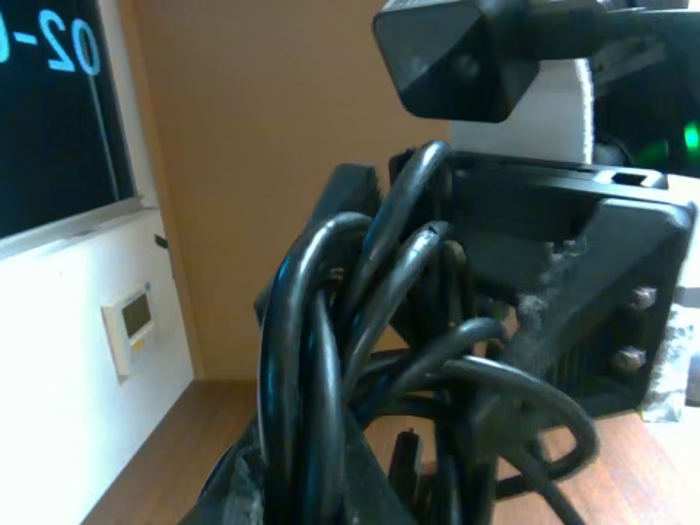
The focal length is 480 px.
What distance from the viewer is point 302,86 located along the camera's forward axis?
798 mm

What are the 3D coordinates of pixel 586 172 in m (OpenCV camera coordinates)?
(0.076, -0.029, 0.158)

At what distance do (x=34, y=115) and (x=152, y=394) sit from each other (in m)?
0.492

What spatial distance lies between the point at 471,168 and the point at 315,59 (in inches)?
27.05

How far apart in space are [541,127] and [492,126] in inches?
0.72

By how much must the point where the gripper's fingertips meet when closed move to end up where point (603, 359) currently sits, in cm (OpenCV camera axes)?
(8.3, -0.5, 5.0)

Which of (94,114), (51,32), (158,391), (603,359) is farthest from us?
(158,391)

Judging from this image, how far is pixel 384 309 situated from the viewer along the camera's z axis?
0.097 m

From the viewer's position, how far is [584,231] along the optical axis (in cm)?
13.5

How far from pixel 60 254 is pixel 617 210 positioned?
67.0cm

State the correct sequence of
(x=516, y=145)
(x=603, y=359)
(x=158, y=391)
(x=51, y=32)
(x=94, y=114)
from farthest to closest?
(x=158, y=391) → (x=94, y=114) → (x=51, y=32) → (x=516, y=145) → (x=603, y=359)

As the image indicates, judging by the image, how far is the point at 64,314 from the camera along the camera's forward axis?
61.6 centimetres

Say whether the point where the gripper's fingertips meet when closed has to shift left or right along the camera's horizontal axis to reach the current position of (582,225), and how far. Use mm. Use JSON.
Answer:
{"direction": "right", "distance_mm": 78}

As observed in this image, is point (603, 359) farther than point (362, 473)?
Yes

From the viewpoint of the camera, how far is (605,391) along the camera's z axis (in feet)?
0.475

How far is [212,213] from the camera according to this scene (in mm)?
887

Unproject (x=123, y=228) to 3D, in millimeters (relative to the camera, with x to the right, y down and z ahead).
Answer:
(-381, -57, 765)

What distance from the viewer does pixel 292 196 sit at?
85.6 cm

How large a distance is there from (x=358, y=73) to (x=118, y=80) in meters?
0.442

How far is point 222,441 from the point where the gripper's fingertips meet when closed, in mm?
763

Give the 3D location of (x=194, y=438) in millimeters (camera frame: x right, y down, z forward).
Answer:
(-268, 302, 792)

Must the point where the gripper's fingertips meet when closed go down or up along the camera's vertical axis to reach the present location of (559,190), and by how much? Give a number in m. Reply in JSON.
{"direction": "up", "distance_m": 0.056}

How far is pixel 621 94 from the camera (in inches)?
7.85

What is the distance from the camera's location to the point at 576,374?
5.65 inches

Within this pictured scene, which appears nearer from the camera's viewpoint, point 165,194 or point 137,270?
point 137,270

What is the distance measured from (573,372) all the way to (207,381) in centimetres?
93.8
